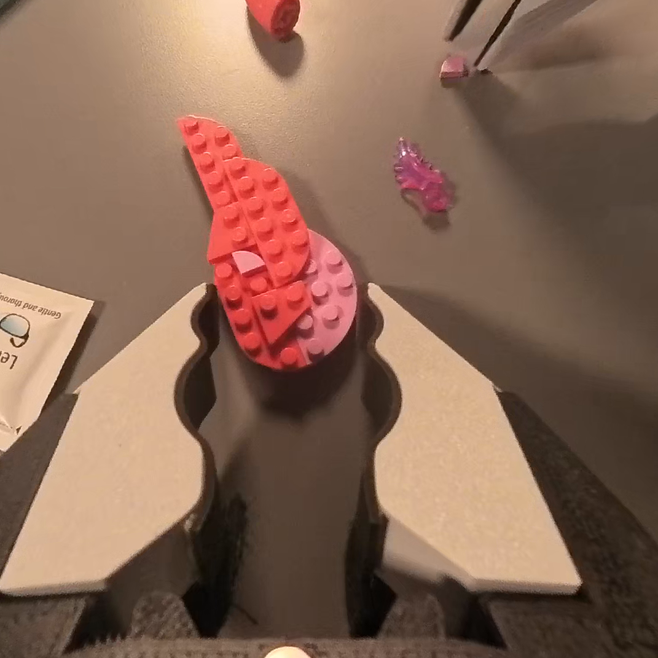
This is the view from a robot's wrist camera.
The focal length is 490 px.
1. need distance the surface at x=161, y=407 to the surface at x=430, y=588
5.3 cm.
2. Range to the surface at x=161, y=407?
8.8 cm.
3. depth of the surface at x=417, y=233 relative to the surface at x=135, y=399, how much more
7.4 cm.
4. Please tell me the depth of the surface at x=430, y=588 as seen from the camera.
6.8 cm.
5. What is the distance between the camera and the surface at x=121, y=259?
15.7 cm.
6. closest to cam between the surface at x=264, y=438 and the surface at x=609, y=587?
The surface at x=609, y=587.
